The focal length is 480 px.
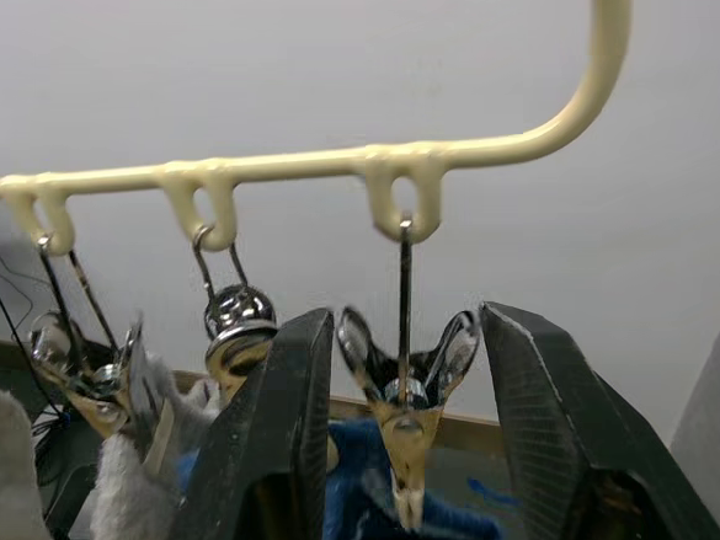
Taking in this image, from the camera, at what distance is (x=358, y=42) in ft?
2.140

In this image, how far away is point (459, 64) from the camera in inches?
25.05

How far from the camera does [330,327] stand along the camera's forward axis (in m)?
0.099

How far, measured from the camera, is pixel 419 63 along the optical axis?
64.8 centimetres

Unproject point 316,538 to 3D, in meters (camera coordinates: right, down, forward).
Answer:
(-0.006, 0.039, 0.069)

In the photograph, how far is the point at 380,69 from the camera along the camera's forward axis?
66.4 centimetres

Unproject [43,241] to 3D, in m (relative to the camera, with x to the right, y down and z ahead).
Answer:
(-0.105, -0.009, 0.159)

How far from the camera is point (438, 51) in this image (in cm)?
63.4

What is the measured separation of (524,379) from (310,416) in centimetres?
3.6

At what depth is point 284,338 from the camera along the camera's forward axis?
0.276ft

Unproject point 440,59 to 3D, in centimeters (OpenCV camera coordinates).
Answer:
(10.7, -28.1, 63.9)

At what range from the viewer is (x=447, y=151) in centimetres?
12.1

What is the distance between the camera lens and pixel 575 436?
0.063m
